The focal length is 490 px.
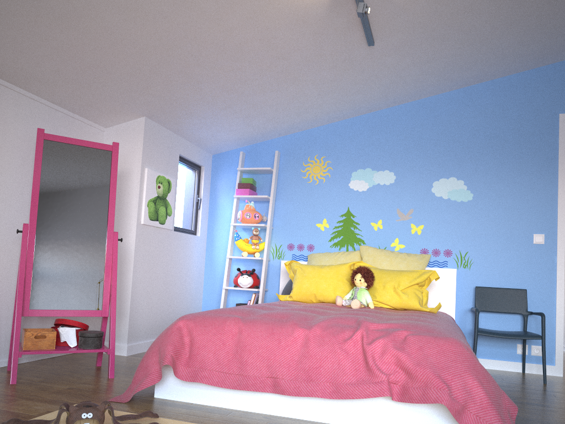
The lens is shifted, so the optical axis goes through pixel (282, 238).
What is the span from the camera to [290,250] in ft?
15.2

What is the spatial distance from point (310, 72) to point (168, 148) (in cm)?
140

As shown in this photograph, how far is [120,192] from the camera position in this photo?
3819mm

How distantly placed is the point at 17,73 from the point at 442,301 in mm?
3509

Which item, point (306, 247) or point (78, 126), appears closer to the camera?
point (78, 126)

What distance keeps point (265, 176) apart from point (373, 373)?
9.66 feet

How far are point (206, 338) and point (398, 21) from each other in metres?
2.25

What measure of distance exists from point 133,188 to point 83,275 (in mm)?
983

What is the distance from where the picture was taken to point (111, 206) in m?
3.16

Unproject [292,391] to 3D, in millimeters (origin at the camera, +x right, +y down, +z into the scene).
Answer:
(44, 698, 2241)

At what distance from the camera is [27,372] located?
116 inches

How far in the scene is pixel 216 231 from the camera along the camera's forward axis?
488cm

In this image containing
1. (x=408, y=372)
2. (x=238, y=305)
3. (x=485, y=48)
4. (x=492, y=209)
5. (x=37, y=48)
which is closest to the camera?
(x=408, y=372)

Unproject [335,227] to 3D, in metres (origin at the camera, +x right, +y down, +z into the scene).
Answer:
(0.49, -0.10, 4.52)

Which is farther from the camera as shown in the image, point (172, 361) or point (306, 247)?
point (306, 247)

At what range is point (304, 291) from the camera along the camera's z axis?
383 centimetres

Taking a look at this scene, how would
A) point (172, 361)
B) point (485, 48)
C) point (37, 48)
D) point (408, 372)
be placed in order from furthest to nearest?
point (485, 48) > point (37, 48) > point (172, 361) > point (408, 372)

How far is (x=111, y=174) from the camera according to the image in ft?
10.5

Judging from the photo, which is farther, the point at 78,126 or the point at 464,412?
the point at 78,126

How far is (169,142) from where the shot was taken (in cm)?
416

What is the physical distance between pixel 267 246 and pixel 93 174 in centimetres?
177

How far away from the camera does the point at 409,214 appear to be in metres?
4.33

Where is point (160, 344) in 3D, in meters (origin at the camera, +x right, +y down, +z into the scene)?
(-0.62, 0.53, 2.48)
